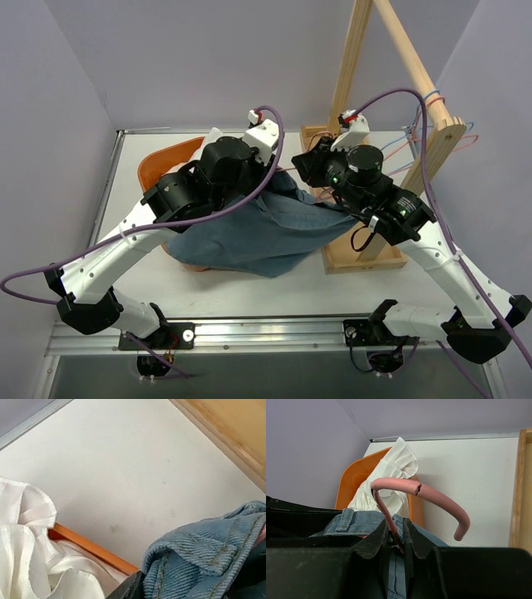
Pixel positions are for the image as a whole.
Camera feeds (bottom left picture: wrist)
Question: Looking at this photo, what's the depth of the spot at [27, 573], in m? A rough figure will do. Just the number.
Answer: 0.39

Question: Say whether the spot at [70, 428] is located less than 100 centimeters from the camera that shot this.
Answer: Yes

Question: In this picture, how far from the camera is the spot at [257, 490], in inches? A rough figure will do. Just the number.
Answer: 21

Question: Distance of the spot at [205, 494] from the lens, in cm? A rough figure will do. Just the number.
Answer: 55

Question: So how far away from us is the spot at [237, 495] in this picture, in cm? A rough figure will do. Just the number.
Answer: 53

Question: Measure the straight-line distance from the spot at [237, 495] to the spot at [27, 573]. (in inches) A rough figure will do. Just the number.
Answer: 13

